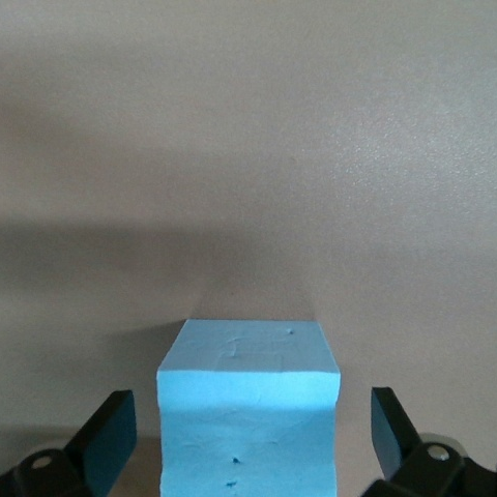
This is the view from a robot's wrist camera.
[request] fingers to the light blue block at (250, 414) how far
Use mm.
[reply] ~39 millimetres.
